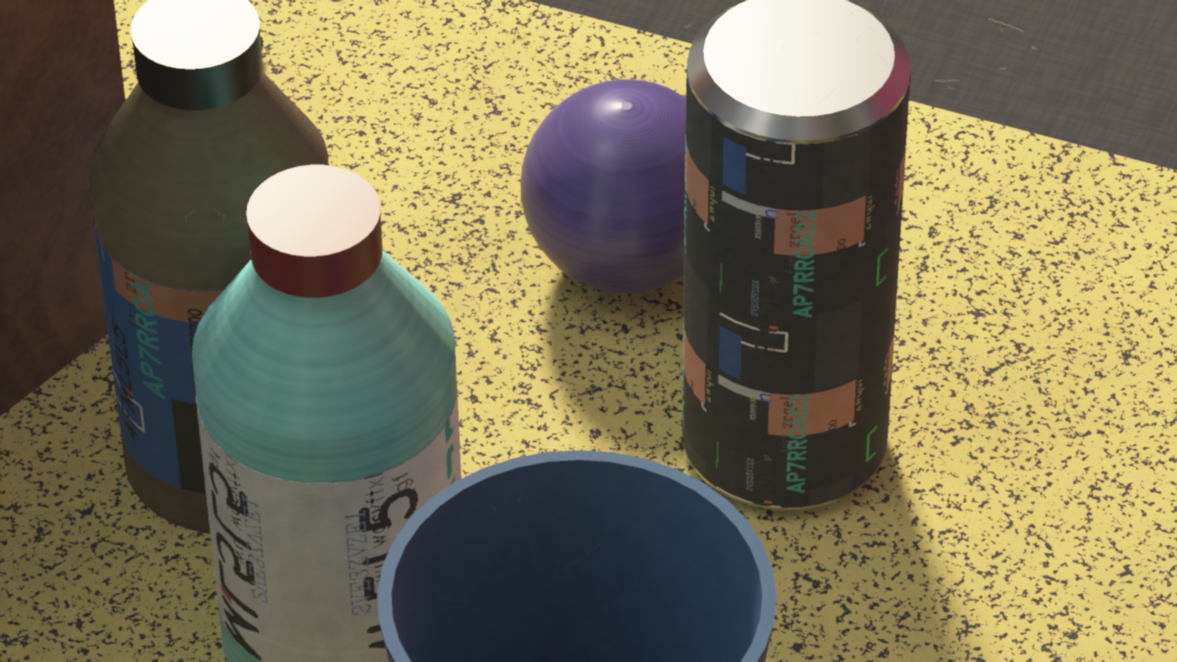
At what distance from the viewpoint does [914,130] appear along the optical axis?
3.800 feet

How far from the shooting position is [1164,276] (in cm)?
111.5

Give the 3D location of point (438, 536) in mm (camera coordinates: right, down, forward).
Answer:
(-33, 45, 909)

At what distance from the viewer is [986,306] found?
110.8 centimetres

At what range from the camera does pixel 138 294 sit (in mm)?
998

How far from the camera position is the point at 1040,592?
1.035m

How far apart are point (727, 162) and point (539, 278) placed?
0.152 m

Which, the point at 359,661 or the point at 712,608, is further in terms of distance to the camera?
the point at 359,661

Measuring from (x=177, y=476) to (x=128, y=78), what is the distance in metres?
0.177

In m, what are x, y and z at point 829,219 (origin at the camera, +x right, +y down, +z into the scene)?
(0.057, -0.026, 0.980)

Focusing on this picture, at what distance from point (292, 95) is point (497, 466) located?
282 mm

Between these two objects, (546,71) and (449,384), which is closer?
(449,384)

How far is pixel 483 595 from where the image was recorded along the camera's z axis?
3.050 ft

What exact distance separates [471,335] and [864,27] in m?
0.169

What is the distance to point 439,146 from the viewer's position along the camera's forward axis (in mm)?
1155

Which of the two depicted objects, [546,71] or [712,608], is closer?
[712,608]

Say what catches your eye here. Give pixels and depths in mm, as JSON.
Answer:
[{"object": "can", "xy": [792, 248], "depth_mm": 986}]

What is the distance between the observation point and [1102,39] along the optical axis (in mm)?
2313
